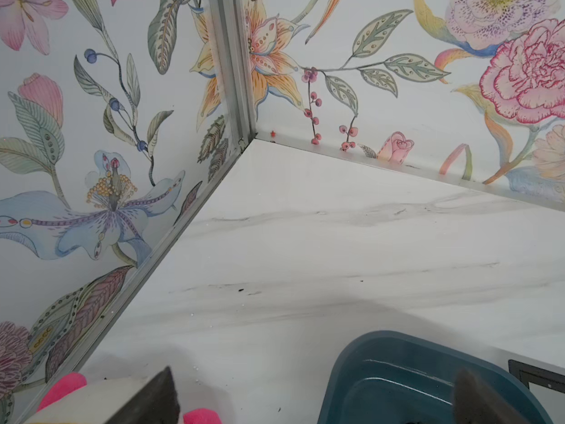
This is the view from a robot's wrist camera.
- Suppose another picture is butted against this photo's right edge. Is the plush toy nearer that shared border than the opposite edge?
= no
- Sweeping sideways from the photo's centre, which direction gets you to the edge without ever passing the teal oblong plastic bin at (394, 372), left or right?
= left
